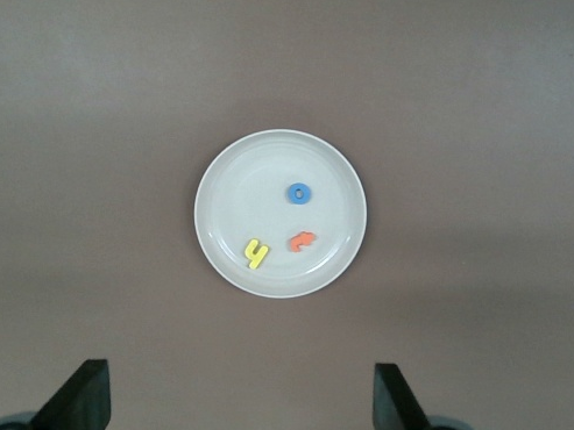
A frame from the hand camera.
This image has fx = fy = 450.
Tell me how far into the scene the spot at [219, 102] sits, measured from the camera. 521 mm.
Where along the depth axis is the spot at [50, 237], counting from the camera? 552 mm.
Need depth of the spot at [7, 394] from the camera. 591 mm.
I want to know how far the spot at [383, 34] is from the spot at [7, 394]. 662 mm.
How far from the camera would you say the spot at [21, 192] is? 541 mm.
